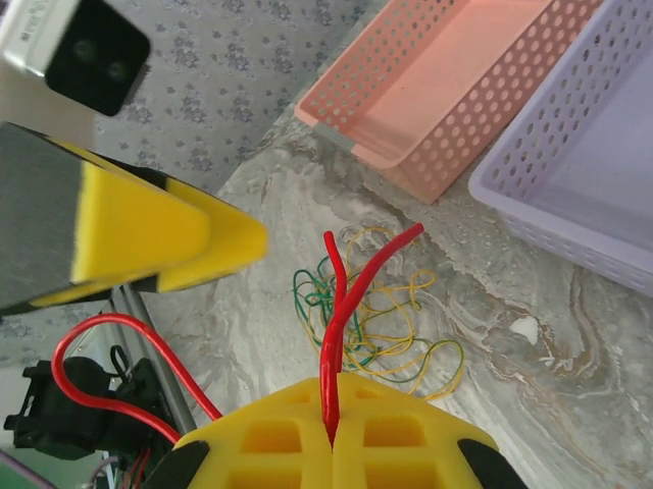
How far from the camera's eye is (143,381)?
529mm

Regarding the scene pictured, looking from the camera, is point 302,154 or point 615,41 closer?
point 615,41

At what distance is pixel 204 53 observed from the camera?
63.7cm

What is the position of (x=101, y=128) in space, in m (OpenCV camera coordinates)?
(-0.343, -0.176, 0.599)

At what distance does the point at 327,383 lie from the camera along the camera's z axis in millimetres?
76

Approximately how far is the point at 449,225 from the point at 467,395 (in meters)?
0.16

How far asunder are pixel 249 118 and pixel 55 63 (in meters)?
0.59

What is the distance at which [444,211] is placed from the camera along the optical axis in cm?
39.4

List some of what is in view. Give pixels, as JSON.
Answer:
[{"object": "red cable", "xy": [352, 295]}]

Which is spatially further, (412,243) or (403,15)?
(403,15)

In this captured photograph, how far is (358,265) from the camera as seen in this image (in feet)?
1.39

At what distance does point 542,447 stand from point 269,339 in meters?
0.28

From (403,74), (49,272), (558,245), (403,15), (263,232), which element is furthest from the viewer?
(403,74)

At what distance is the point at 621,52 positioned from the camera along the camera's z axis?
324mm

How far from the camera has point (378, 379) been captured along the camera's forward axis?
34.9cm

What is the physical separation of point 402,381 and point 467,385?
5.4 centimetres

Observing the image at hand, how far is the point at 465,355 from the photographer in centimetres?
31.6

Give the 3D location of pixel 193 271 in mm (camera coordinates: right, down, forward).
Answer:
(-65, 13, 191)
